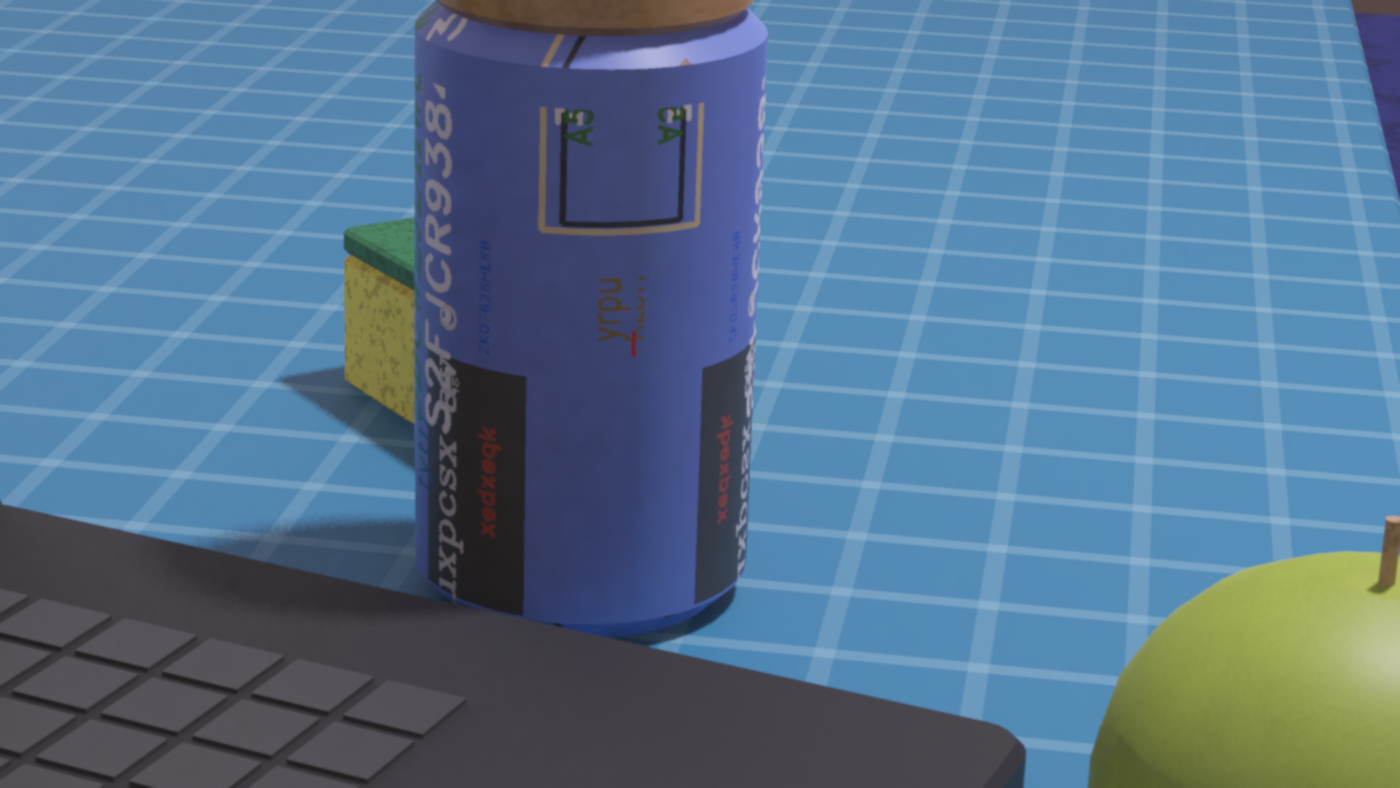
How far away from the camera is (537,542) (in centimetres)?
56.8

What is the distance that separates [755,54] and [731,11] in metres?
0.01

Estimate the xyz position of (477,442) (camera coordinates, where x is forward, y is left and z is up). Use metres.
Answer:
(0.566, 0.043, -0.009)

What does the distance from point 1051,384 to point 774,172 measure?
0.20m

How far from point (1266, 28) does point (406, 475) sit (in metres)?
0.56

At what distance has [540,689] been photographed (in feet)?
1.74

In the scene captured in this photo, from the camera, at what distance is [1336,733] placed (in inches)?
16.06

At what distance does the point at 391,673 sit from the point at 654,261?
9.1cm

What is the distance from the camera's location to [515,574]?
0.57 meters

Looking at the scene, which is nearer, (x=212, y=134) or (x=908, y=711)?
(x=908, y=711)

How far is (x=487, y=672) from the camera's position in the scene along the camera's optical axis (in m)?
0.54

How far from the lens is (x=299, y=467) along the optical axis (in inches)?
26.06

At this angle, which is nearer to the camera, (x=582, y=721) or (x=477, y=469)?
(x=582, y=721)

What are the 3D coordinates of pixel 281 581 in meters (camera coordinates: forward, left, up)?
(0.573, 0.082, -0.037)

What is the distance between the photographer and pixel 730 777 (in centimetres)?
50.2

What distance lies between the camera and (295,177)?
883mm

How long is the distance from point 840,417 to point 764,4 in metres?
0.45

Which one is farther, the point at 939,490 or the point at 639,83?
the point at 939,490

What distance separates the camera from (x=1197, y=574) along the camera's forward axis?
0.62 m

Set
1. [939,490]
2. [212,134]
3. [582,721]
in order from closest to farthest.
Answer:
[582,721] < [939,490] < [212,134]

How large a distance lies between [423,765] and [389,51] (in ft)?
1.87

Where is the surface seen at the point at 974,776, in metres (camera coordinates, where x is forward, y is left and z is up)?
(0.505, -0.047, -0.066)

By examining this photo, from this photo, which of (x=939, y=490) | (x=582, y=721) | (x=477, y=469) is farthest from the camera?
(x=939, y=490)
